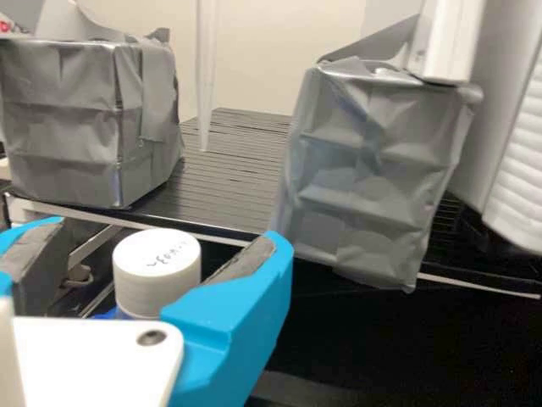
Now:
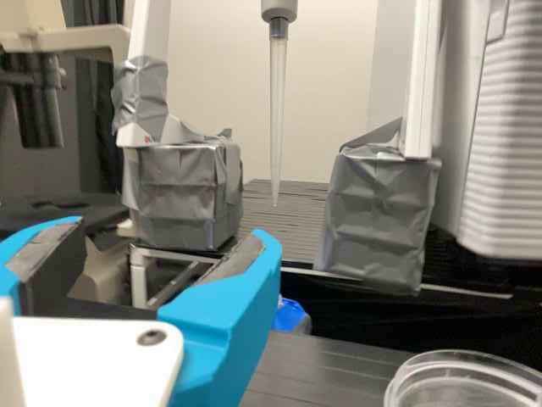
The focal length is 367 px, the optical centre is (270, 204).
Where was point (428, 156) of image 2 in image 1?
[464, 79]
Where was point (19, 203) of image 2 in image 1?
out of view
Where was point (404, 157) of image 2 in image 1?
[421, 79]
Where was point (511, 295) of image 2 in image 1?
[539, 295]
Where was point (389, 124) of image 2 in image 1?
[398, 24]
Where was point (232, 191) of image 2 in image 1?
[157, 121]
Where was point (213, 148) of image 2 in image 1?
[112, 48]
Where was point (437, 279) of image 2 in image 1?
[442, 268]
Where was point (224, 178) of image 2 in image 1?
[140, 100]
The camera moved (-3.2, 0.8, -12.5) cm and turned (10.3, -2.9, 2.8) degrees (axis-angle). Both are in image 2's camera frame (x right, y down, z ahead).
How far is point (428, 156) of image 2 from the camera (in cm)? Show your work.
Same point in image 1: (464, 79)
Lens distortion: small
Corrected for the turn = (464, 79) rotated by (-10.3, 2.9, -2.8) degrees = (474, 137)
Shift in x = 474 − 428 = 46 px
Pixels from centre = 474 − 270 = 204 px
Depth = (focal length × move right − pixels from centre × move ahead) ÷ shift = (367 × (-3.2) − 204 × (-12.5)) ÷ 46 = (-1174.4 − (-2550)) ÷ 46 = 1375.6 ÷ 46 = 29.9 cm
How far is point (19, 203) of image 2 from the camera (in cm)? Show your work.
Same point in image 1: out of view, so can't triangulate
Depth ≈ 48.6 cm
